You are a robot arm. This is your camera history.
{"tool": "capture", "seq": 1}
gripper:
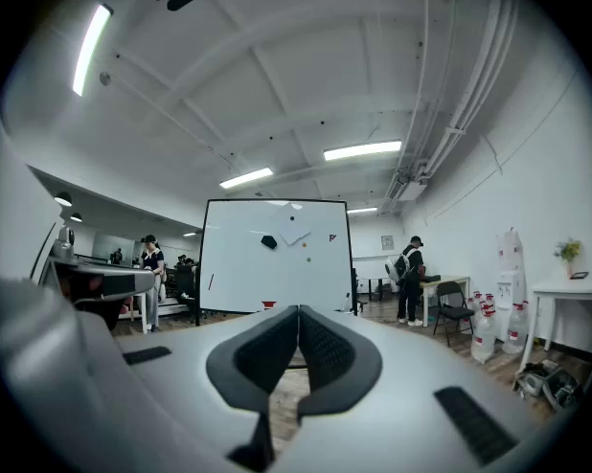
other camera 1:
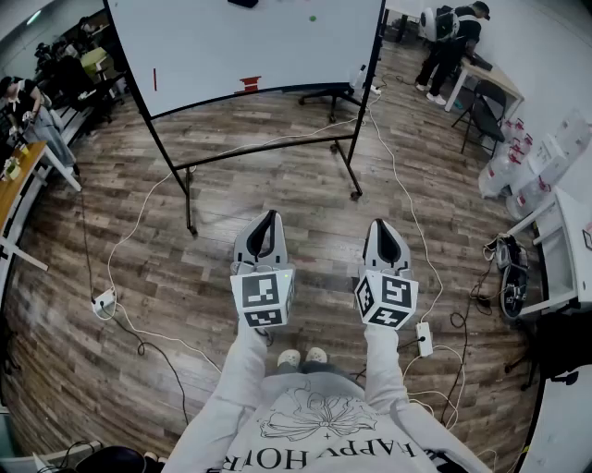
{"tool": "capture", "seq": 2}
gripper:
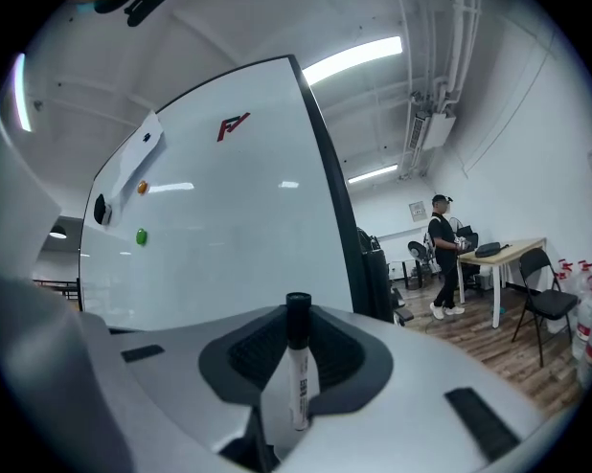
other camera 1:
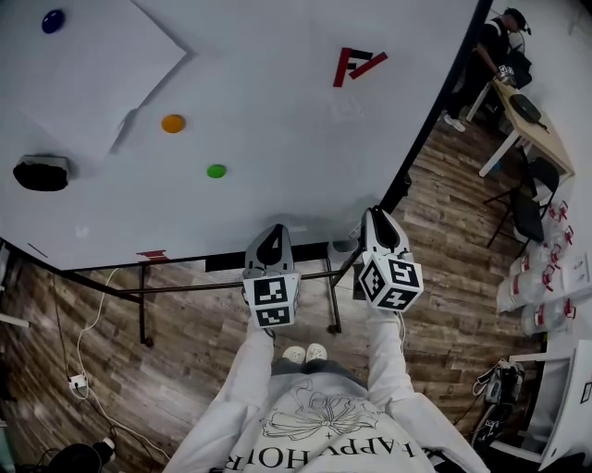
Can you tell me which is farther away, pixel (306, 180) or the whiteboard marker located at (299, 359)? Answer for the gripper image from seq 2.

Pixel (306, 180)

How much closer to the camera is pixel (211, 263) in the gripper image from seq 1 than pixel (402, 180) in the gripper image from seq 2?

2.79 meters

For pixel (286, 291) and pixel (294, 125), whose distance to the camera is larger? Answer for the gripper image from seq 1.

Pixel (294, 125)

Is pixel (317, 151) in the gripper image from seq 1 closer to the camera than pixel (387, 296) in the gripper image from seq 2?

No

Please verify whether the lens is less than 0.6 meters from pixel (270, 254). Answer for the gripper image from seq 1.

No

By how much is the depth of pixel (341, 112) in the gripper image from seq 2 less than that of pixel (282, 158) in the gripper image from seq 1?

1.27 meters

